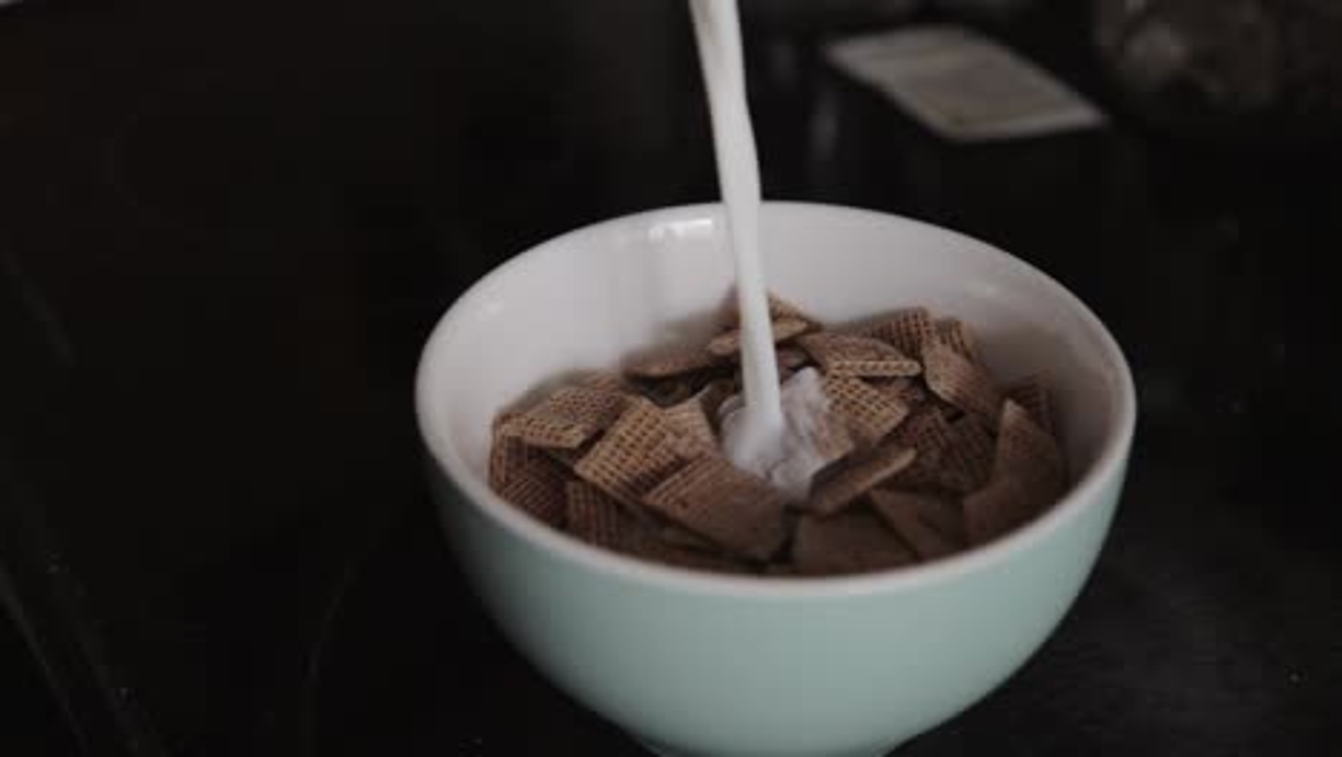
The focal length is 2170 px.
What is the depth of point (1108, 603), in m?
0.533
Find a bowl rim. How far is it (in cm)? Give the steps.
Location: (726, 580)
Endpoints: (417, 425), (1122, 460)
Span in pixels = √((1122 − 417)² + (460 − 425)²) = 706 px
Real span ≈ 14.2 cm
Distance from the camera = focal length × real span ÷ span in pixels = 2170 × 14.2 ÷ 706 = 43.6 cm
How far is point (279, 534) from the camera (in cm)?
55.8
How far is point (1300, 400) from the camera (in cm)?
60.9
